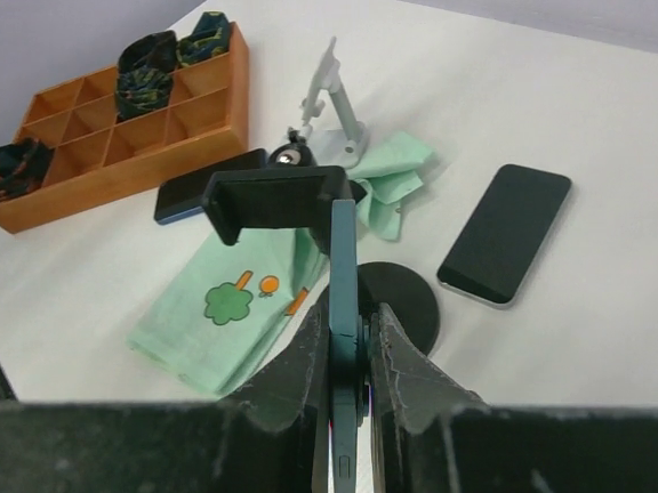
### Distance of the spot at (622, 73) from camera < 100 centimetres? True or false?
true

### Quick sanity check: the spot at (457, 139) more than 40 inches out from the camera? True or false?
false

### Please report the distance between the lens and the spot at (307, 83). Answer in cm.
Looks like 67.8 centimetres.

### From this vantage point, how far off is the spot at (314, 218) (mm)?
Its depth is about 259 millimetres.

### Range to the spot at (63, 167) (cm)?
Maybe 67.9 centimetres.

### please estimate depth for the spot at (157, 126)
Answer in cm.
The depth is 67.6 centimetres.

